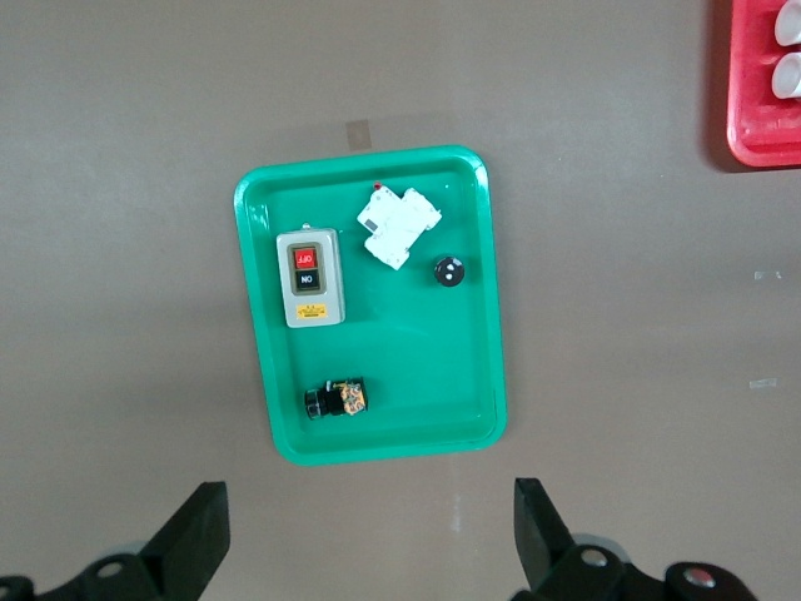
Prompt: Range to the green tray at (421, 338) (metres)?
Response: approximately 0.553 m

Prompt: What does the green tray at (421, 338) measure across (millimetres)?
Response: approximately 262 mm

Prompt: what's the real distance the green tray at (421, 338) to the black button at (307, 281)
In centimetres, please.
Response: approximately 14.7 cm

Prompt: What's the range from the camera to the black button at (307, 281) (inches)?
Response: approximately 19.3 in

